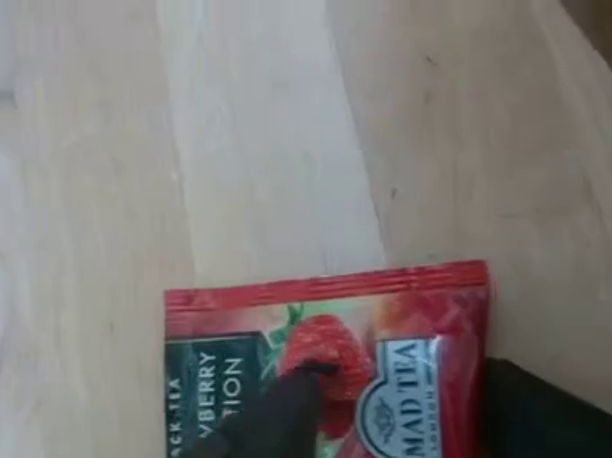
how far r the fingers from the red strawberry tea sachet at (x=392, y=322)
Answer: 0.027 meters
